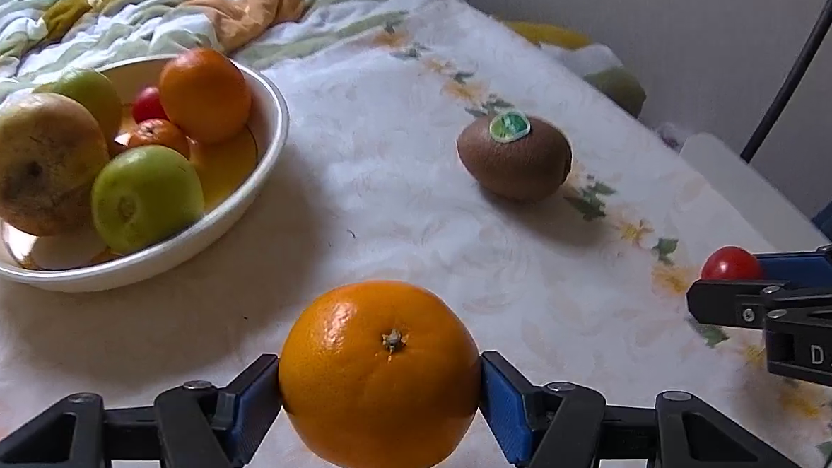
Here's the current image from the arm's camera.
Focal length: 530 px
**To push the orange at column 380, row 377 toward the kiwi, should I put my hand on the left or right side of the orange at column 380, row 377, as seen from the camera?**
left

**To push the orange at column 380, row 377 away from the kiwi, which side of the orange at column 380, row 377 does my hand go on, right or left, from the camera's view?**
right

